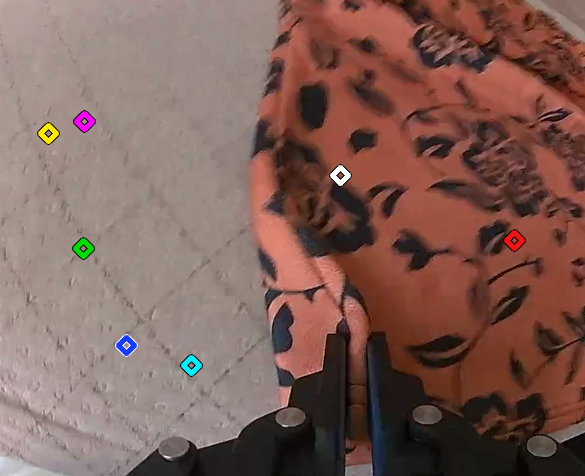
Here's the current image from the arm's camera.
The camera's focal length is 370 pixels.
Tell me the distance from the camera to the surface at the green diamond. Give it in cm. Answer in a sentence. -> Seen from the camera, the surface at the green diamond lies at a depth of 14.6 cm.
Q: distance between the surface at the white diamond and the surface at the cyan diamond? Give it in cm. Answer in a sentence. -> The real-world distance between the surface at the white diamond and the surface at the cyan diamond is approximately 11.4 cm.
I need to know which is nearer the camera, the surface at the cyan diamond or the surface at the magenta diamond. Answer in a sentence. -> For the surface at the cyan diamond versus the surface at the magenta diamond, closer to the camera is the surface at the cyan diamond.
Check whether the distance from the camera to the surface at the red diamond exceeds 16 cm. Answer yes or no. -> Yes.
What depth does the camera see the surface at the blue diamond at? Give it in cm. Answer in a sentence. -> The camera's distance to the surface at the blue diamond comes out to 13.7 cm.
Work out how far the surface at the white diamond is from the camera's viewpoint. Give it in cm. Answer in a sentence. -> The surface at the white diamond has a depth from the camera of 18.4 cm.
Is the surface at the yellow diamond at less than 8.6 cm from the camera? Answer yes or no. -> No.
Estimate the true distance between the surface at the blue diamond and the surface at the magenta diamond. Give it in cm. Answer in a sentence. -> The vector from the surface at the blue diamond to the surface at the magenta diamond has a length of 11.4 cm.
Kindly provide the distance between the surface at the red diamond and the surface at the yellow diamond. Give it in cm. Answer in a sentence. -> The real-world distance between the surface at the red diamond and the surface at the yellow diamond is approximately 27.5 cm.
